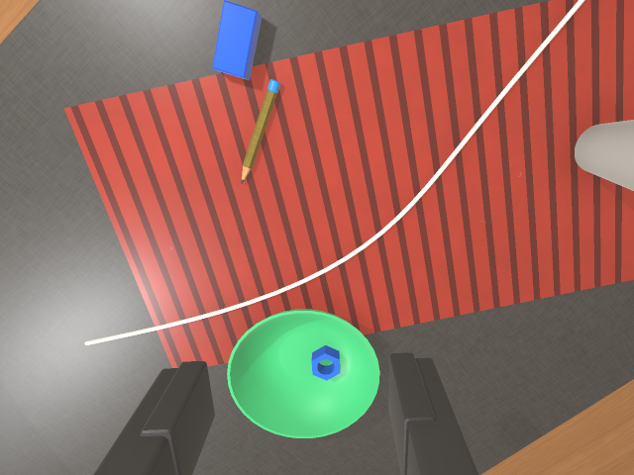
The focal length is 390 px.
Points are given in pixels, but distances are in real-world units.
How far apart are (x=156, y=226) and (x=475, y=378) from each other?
1.368ft

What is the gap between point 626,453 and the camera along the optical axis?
1.308 meters

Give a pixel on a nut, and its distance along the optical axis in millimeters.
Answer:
(324,369), 456 millimeters

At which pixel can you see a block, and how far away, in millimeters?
(237, 40), 345 millimeters

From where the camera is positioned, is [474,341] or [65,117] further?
[474,341]

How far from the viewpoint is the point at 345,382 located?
18.16 inches

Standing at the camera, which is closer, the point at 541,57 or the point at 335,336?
the point at 541,57

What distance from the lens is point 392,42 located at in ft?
1.176

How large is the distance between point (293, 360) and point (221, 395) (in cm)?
10.5

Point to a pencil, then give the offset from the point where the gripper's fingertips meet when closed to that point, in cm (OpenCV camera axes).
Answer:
(260, 127), offset (-4.8, -15.7, 24.7)

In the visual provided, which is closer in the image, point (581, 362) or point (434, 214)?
point (434, 214)

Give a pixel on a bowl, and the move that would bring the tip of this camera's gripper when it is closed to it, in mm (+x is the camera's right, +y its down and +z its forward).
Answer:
[289,381], offset (-26, 124, 340)

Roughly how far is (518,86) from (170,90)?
13.29 inches

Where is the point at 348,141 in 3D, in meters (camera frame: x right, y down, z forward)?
(0.033, -0.097, 0.388)

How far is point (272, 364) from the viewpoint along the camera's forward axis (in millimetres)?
466

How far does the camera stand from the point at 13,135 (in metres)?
0.405

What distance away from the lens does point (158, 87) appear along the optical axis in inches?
15.06

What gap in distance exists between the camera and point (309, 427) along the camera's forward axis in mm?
455

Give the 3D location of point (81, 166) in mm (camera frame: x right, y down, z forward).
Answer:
(-234, -71, 411)

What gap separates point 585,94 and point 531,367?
0.322 m

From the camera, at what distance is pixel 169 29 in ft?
1.207
